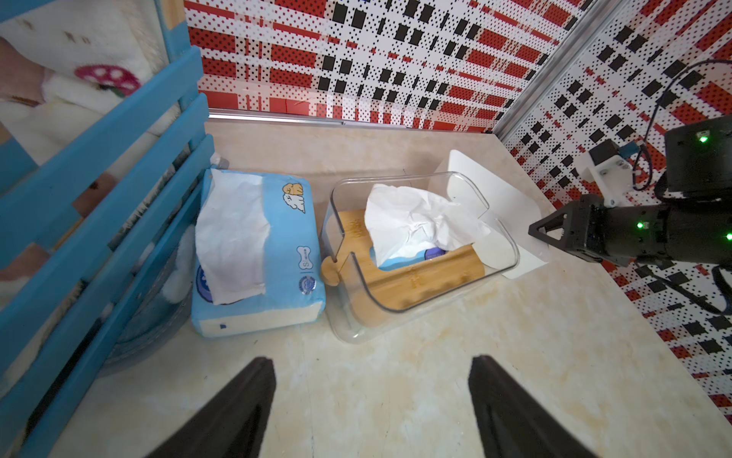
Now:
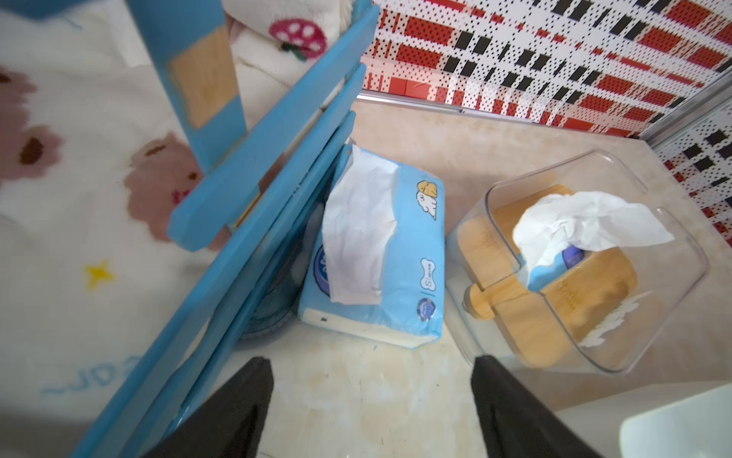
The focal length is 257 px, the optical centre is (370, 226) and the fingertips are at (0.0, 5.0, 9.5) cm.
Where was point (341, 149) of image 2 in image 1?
[202, 171]
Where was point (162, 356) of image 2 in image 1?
out of view
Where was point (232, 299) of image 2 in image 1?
[72, 322]
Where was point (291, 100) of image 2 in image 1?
[90, 135]
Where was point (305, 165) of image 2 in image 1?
[148, 187]
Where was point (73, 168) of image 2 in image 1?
out of view
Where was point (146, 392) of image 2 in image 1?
out of view
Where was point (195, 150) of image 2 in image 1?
out of view
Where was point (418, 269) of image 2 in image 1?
[295, 255]
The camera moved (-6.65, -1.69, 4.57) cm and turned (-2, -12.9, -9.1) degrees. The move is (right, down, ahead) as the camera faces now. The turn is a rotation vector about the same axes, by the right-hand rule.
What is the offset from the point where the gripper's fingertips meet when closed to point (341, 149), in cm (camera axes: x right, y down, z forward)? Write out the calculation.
In image 1: (202, 171)
Lens distortion: small
With the camera's turn undone = (202, 171) rotated by (2, 12.9, 9.1) degrees = (284, 149)
Shift in x = 284 - 341 = -57 px
Pixels from centre = 284 - 370 = -86 px
Depth = (focal length × move right - pixels from centre × move ahead) / shift = (257 × (-6.65) - (-86) × 4.57) / (-57) = (-1709.05 - (-393.02)) / (-57) = -1316.03 / (-57) = 23.1 cm
Right of the camera ≈ -2.6 cm
Down from the camera ≈ -6.5 cm
Offset = (right, down, depth) - fingertips = (-2.6, -6.5, 23.1) - (0.0, 5.0, 9.5) = (-2.6, -11.5, 13.6) cm
Between the fingers? no
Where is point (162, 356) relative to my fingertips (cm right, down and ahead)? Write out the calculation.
In image 1: out of view, so can't triangulate
Estimated depth ≈ 9.2 cm
Right of the camera ≈ -7.5 cm
Down from the camera ≈ 4.4 cm
Offset = (right, down, depth) - fingertips = (-7.5, 4.4, 9.2) - (0.0, 5.0, 9.5) = (-7.5, -0.6, -0.3) cm
Between the fingers? no
